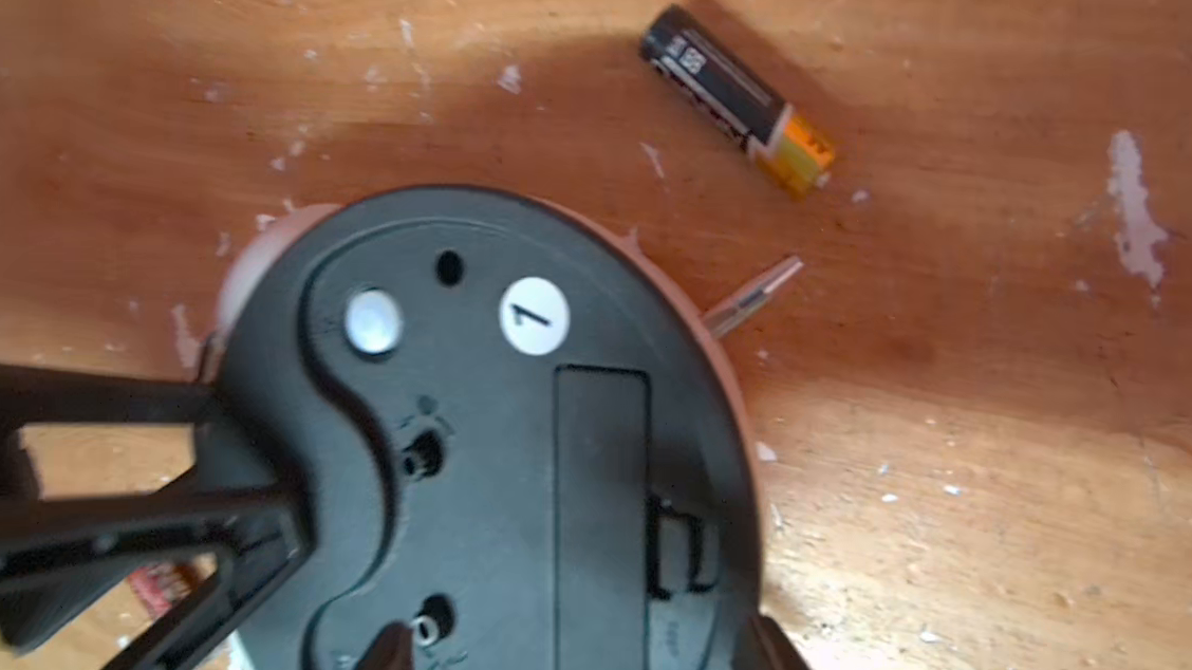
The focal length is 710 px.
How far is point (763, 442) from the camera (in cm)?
16.5
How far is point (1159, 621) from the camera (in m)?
0.140
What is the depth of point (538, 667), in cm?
12.8
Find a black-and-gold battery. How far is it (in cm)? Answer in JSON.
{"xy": [747, 109], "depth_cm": 15.1}
